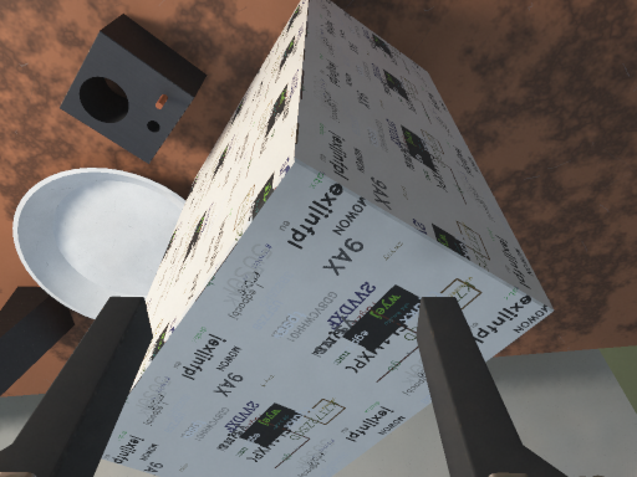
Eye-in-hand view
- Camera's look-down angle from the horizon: 53°
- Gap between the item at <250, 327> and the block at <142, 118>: 3.1 cm
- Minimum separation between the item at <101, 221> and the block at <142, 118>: 2.8 cm
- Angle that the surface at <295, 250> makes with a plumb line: 90°
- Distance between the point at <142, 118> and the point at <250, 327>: 23.1 cm
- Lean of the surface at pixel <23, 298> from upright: 0°
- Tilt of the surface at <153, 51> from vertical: 0°
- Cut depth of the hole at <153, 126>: 1.3 cm
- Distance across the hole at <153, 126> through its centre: 0.9 cm
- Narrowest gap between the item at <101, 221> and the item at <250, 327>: 0.9 cm
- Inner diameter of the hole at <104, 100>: 3.3 cm
